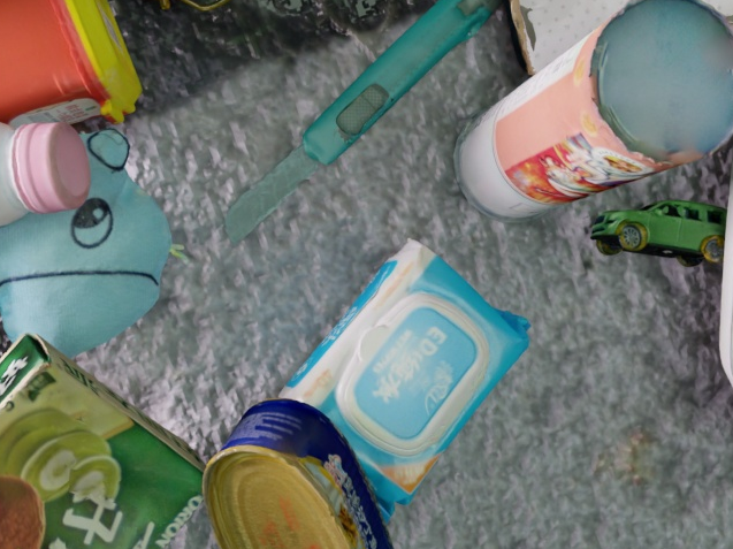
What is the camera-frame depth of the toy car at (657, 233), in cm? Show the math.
Edges: (593, 221), (724, 239)
Physical span across the view ≈ 7.8 cm
Apparent span = √((724 - 593)² + (239 - 221)²) = 132 px
Focal length ≈ 1060 px
Distance = focal length · physical span / apparent span = 1060 · 7.8 / 132 = 62.6 cm
